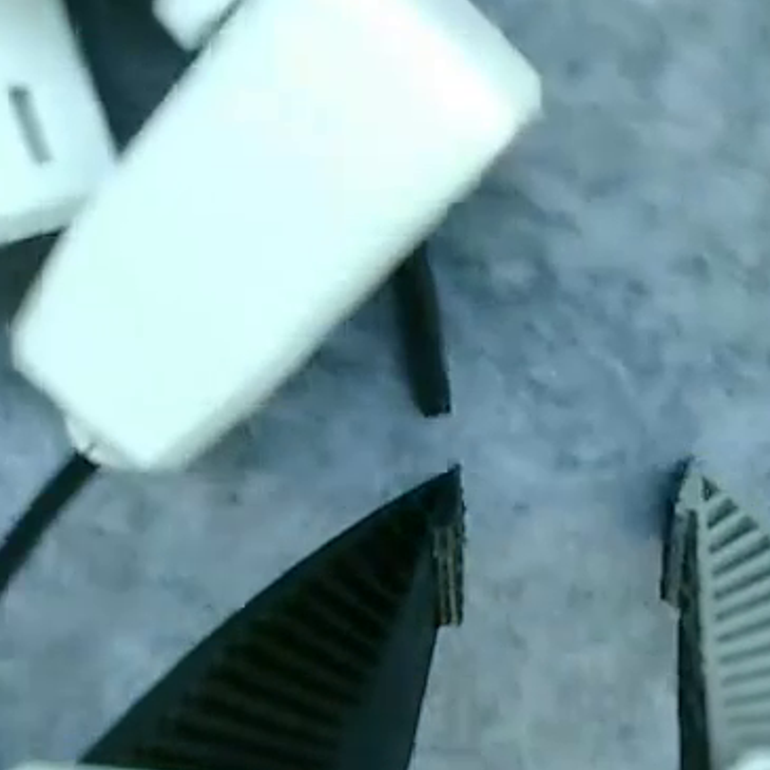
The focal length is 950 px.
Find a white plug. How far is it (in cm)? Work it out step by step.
Position in the image: (353, 98)
Edge pixels: (158, 112), (358, 303)
Apparent size = √((358 − 158)² + (303 − 112)²) = 277 px
Physical size ≈ 2.1 cm
Depth = focal length × physical size ÷ apparent size = 950 × 2.1 ÷ 277 = 7.2 cm
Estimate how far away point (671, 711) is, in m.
0.13
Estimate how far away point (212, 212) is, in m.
0.07
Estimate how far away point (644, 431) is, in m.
0.12
